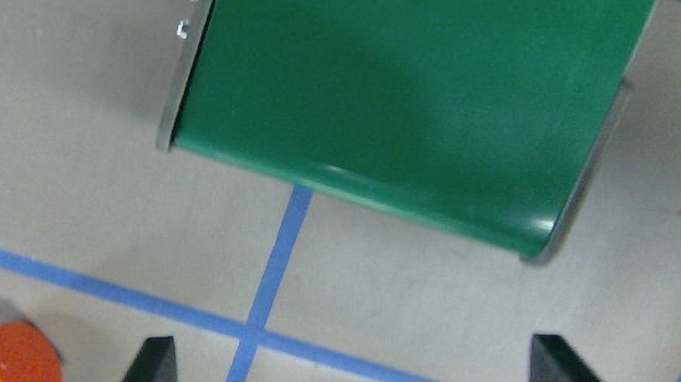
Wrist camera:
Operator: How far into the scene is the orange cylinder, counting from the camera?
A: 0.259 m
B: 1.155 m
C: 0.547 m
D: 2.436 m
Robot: A: 0.259 m
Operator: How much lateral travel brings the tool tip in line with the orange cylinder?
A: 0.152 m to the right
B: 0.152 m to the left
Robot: B: 0.152 m to the left
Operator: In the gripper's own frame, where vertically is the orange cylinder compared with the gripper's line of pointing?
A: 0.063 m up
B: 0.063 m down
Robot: B: 0.063 m down
